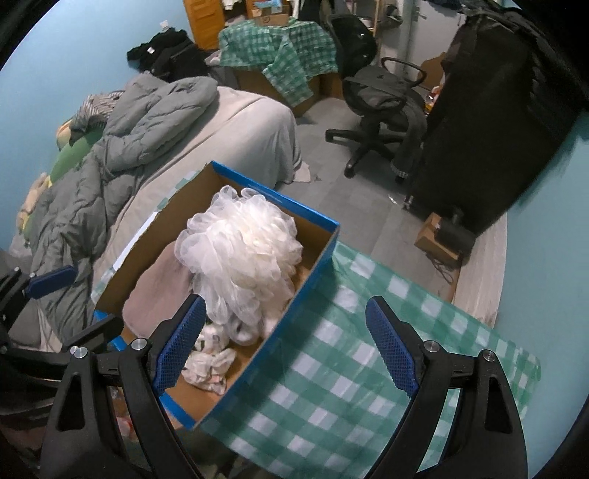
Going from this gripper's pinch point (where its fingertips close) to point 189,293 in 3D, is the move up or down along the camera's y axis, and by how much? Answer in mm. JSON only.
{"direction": "down", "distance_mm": 41}

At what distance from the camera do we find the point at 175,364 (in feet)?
0.252

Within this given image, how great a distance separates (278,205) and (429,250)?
1084 mm

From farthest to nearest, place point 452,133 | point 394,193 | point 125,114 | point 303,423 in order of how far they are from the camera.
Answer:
point 394,193
point 125,114
point 452,133
point 303,423

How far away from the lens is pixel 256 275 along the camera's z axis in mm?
246

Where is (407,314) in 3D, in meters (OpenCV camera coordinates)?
(0.197, 0.121, 0.311)

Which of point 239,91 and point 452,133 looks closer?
point 452,133

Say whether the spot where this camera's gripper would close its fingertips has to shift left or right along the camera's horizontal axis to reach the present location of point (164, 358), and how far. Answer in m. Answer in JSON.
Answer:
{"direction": "left", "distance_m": 0.047}

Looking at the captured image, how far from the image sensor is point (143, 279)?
291 mm

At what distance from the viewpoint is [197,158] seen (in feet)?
2.851

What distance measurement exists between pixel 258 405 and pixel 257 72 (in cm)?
183.8

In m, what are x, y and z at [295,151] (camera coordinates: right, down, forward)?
(0.062, -0.514, 1.268)

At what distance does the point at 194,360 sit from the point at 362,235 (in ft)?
3.453

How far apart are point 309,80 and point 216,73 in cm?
80.9

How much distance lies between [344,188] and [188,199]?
110.5 cm

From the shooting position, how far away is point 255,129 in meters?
0.937

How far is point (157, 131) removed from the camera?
76.2cm

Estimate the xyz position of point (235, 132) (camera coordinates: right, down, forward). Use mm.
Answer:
(-217, -468, 910)

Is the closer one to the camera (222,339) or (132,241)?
(222,339)

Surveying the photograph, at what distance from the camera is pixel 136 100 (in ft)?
2.809

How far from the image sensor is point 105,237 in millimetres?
714

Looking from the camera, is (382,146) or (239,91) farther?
(382,146)

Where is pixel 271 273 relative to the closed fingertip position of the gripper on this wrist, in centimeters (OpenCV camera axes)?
(-1.6, 0.1, 12.2)

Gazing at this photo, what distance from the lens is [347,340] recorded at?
308mm

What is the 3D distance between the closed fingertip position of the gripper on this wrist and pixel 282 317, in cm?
11.4

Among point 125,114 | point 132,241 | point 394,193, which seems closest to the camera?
point 132,241

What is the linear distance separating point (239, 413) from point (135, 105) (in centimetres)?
131.7
